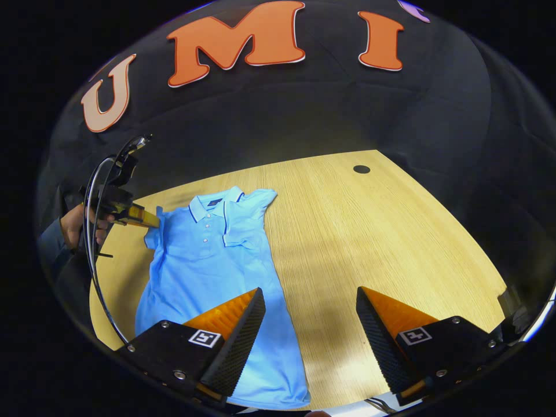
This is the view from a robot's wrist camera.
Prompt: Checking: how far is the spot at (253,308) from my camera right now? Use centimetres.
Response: 11.3 centimetres.

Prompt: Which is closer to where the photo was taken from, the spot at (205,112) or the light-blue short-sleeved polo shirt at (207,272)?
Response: The light-blue short-sleeved polo shirt at (207,272).

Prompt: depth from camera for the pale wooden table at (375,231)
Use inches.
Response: 12.4 inches.

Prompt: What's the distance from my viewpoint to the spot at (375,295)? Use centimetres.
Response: 11.1 centimetres.

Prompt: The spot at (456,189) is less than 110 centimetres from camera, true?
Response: Yes.

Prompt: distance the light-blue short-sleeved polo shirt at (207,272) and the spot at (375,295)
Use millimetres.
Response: 289 millimetres.

